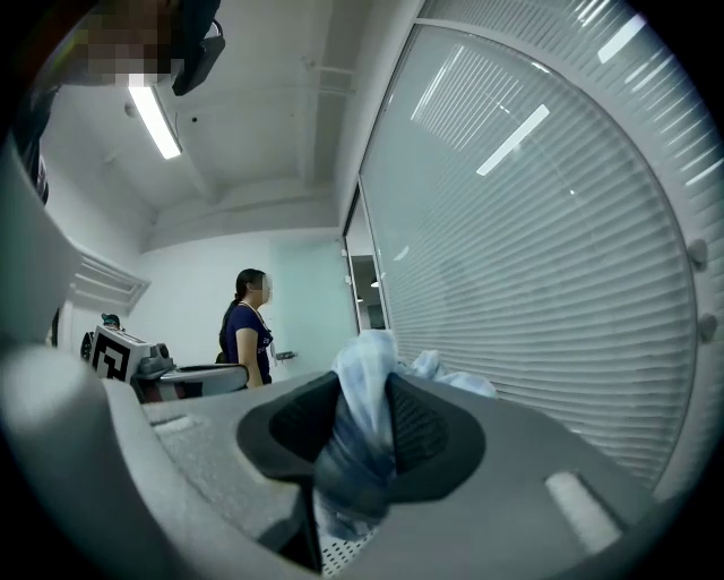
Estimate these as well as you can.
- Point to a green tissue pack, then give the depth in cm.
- I'd need a view that shows the green tissue pack, and this one doesn't.
- At which pixel can you see the cloth, and how far away, in cm?
- (365, 384), 9 cm
- From where this photo was taken, how far away is point (217, 344)? Use cm.
- 154 cm
